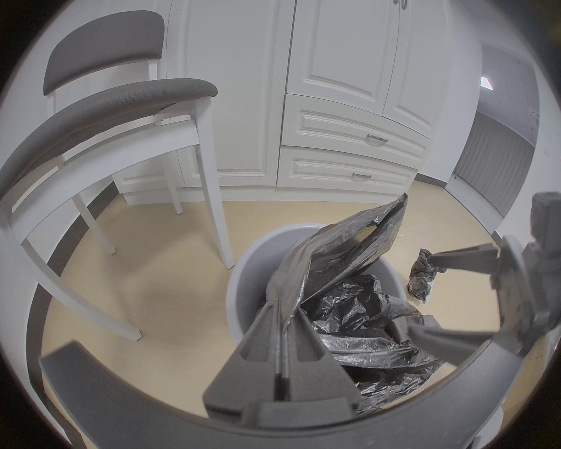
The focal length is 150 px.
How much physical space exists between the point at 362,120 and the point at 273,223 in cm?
53.7

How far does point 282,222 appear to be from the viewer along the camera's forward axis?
60.7 centimetres

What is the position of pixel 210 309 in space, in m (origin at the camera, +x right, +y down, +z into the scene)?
(-0.178, 0.218, 0.336)

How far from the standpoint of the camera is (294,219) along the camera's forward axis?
0.63m

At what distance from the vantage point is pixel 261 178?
2.013ft

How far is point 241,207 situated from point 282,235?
47.5 cm

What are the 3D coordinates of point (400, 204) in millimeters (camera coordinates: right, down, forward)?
(105, -17, 110)

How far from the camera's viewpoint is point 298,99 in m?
0.41

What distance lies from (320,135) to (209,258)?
22.90 inches

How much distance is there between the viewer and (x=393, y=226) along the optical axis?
0.10 m

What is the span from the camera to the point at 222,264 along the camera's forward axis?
0.44m

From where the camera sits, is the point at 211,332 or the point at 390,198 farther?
the point at 390,198

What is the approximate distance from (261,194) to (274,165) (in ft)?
0.49

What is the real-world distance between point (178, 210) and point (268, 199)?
15.85 inches

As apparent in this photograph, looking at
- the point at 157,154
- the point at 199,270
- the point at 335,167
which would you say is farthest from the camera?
the point at 335,167

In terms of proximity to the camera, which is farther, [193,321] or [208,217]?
[208,217]

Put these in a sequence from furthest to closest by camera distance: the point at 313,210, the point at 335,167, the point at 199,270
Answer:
1. the point at 313,210
2. the point at 335,167
3. the point at 199,270

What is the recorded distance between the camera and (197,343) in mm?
268

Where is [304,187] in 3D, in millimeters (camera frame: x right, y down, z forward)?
(110, -166, 669)

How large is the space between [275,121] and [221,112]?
7.35 inches

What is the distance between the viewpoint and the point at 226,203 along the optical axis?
66.7 centimetres

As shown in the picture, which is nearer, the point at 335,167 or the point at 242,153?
the point at 242,153

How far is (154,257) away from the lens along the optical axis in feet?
1.36
